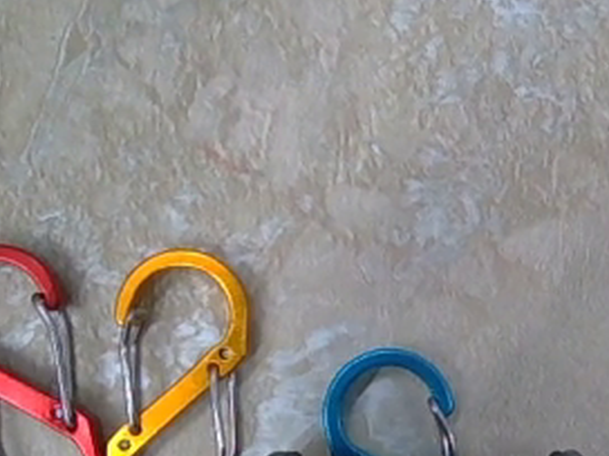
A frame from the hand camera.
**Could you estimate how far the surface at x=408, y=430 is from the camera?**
15.1 centimeters

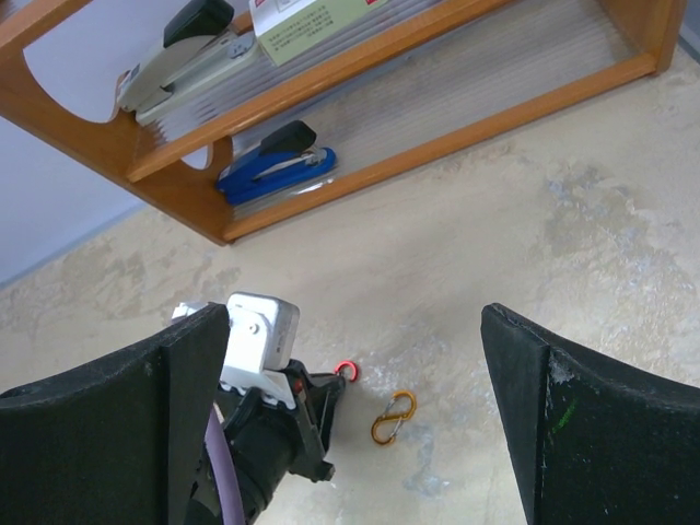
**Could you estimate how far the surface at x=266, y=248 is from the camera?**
50.9 centimeters

